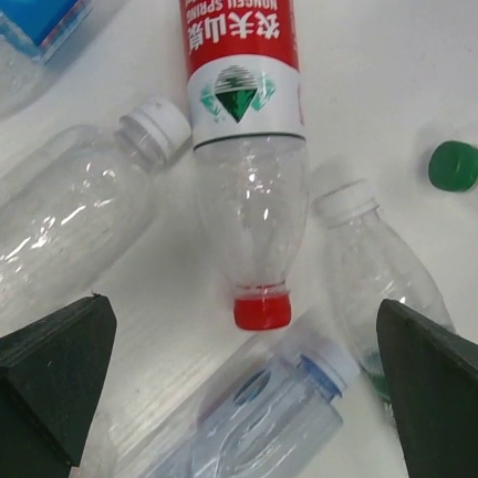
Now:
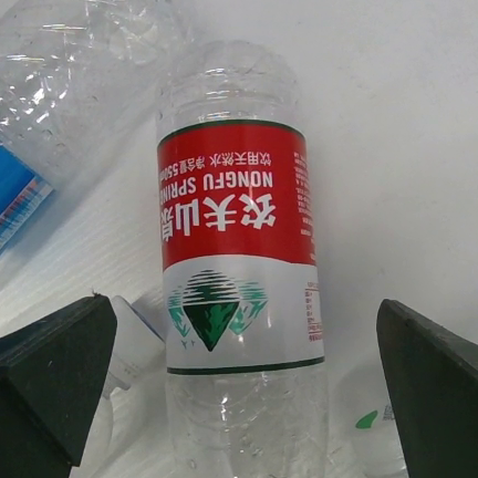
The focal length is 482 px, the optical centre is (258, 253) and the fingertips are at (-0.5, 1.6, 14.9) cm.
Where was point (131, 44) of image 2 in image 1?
out of view
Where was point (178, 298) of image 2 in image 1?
[210, 88]
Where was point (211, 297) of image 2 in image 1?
[238, 84]
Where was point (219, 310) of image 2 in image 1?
[243, 94]
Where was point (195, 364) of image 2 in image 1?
[226, 133]
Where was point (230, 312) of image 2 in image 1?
[251, 95]
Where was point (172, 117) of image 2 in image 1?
out of view
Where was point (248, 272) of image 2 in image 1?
[263, 68]
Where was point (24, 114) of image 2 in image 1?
out of view
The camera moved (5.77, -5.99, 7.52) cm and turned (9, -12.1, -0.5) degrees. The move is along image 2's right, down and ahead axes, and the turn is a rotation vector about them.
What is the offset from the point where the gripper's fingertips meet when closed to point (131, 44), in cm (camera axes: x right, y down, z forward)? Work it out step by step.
Match in image 1: out of view, so can't triangulate
Estimated depth ≈ 21.8 cm
Right of the camera = (x − centre x) × depth ÷ focal length = (131 − 258) × 21.8 ÷ 482 = -5.7 cm
Down from the camera = (y − centre y) × depth ÷ focal length = (44 − 253) × 21.8 ÷ 482 = -9.5 cm
From the fingertips = (right, down, depth) − fingertips = (-5.7, -9.5, 21.8) − (-0.5, 1.6, 14.9) = (-5.2, -11.1, 6.9) cm
If I closed now, would that point be between the fingertips? no
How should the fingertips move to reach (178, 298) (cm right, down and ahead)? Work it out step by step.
Match in image 1: (210, 88)
Lens distortion: small
Without the rotation = (210, 88) rotated by (-9, 12.1, 0.5) degrees = (313, 169)
Shift in x = 313 − 178 = 135 px
Pixels from centre = 313 − 258 = 55 px
Depth = (focal length × move right − pixels from centre × move ahead) ÷ shift = (482 × 5.77 − 55 × 7.52) ÷ 135 = (2781.14 − 413.6) ÷ 135 = 2367.54 ÷ 135 = 17.5 cm
Right of the camera = (x − centre x) × depth ÷ focal length = (178 − 258) × 17.5 ÷ 482 = -2.9 cm
Down from the camera = (y − centre y) × depth ÷ focal length = (298 − 253) × 17.5 ÷ 482 = 1.6 cm
From the fingertips = (right, down, depth) − fingertips = (-2.9, 1.6, 17.5) − (-0.5, 1.6, 14.9) = (-2.4, 0.0, 2.6) cm
If I closed now, would that point be between the fingertips? no
